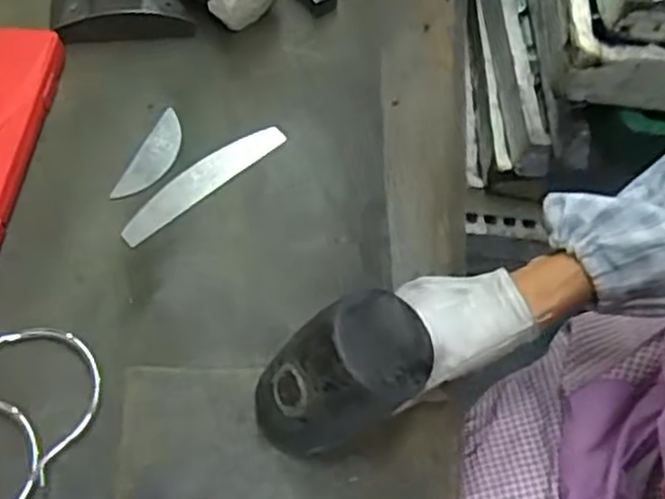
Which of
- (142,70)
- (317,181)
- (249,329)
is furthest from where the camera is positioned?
(142,70)

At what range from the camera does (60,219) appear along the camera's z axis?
56.8 cm

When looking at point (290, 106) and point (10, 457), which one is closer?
point (10, 457)

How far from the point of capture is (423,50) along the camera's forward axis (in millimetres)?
691

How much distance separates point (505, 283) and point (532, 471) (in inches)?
6.27

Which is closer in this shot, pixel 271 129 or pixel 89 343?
pixel 89 343

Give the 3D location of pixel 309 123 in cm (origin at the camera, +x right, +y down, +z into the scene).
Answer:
(-2.1, -10.9, 62.2)

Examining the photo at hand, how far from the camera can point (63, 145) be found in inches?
23.70

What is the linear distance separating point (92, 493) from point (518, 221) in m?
1.021

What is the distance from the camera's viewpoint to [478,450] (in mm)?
561

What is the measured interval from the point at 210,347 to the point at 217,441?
68mm

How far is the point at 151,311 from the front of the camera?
1.710ft

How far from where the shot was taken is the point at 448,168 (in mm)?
618

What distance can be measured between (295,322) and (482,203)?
0.826 meters

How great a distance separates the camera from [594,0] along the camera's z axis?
2.843 feet

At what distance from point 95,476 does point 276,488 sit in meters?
0.117

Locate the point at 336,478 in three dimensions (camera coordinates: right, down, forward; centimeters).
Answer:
(0.2, 15.0, 47.4)

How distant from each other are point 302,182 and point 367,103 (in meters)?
0.111

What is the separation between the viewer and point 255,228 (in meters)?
0.565

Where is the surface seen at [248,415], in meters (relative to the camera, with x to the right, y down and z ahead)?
(-0.058, 0.113, 0.490)

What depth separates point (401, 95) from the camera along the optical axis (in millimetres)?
655

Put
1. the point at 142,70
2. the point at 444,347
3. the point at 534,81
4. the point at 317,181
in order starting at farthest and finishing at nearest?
1. the point at 534,81
2. the point at 142,70
3. the point at 317,181
4. the point at 444,347
